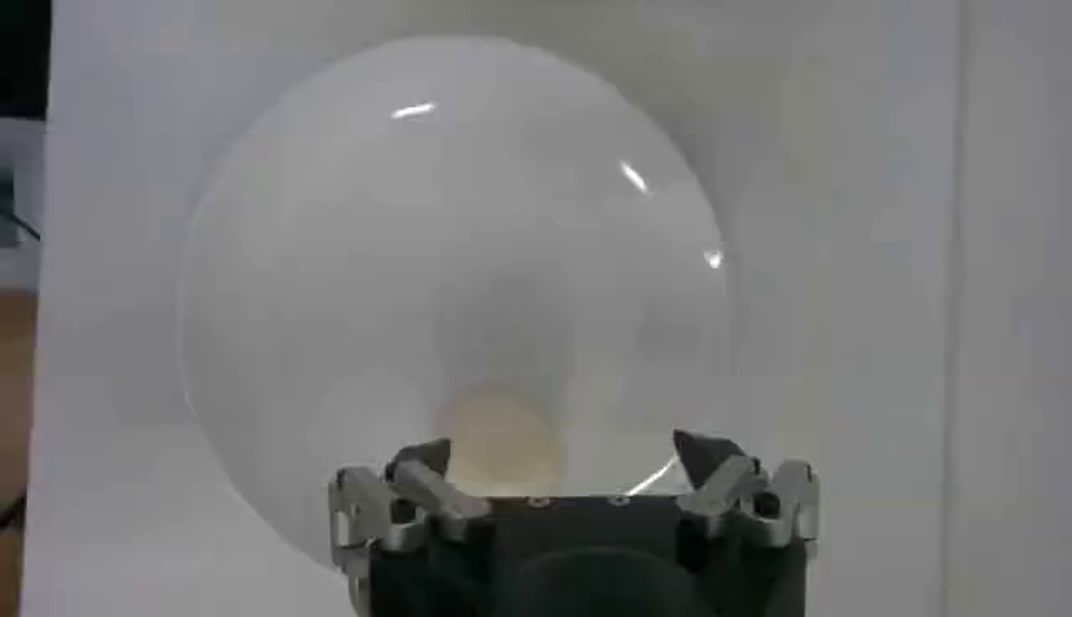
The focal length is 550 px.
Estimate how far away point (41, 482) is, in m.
0.28
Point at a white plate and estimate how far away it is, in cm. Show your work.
Position in the image: (453, 279)
Edge pixels: (182, 344), (712, 218)
Size in pixels = √((712 − 182)² + (344 − 218)²) = 545 px
Physical size ≈ 30.6 cm
Depth = focal length × physical size ÷ size in pixels = 550 × 30.6 ÷ 545 = 30.9 cm
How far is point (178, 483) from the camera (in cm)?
29.4
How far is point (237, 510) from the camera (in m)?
0.30
